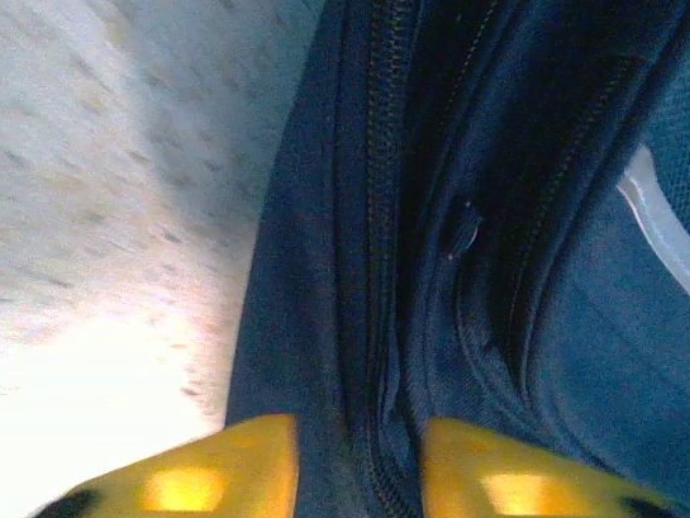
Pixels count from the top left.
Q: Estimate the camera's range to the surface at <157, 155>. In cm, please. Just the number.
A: 10.5
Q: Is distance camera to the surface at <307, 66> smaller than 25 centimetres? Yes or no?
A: Yes
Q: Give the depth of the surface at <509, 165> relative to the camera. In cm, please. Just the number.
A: 13.0
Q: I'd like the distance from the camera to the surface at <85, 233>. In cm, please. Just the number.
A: 10.2
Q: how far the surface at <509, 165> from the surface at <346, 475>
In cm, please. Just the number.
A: 9.5
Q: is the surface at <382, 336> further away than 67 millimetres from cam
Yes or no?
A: Yes
